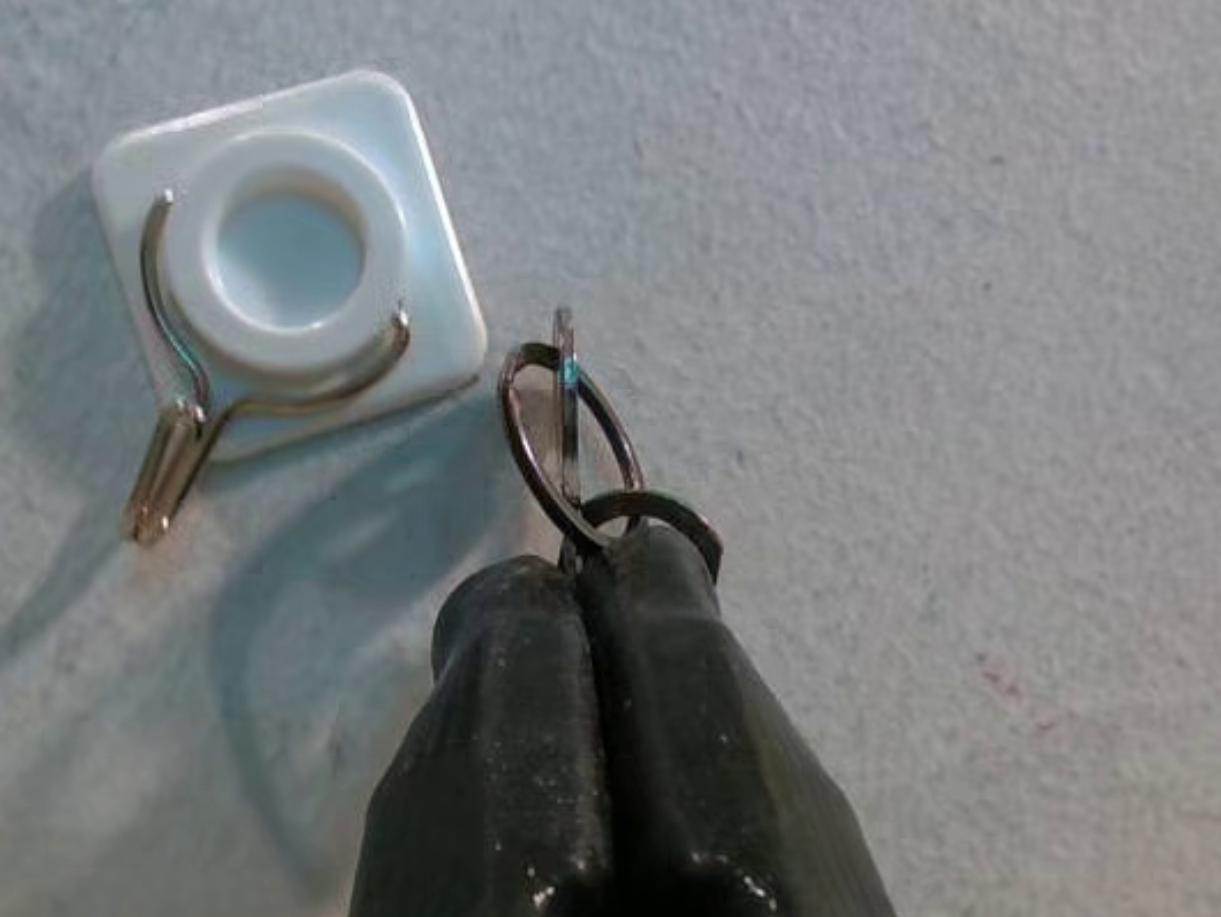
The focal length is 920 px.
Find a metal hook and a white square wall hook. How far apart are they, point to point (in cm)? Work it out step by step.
Metal hook: at (185, 434), depth ≈ 11.9 cm
White square wall hook: at (282, 238), depth ≈ 11.8 cm
Difference across the image ≈ 2.8 cm
Depth difference = 11.9 − 11.8 = 0.1 cm
Total distance = √(difference across the image² + depth difference²) = √(2.8² + 0.1²) = 2.8 cm
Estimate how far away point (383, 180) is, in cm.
11.7
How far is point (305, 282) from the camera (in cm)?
11.8
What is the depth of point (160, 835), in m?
0.128
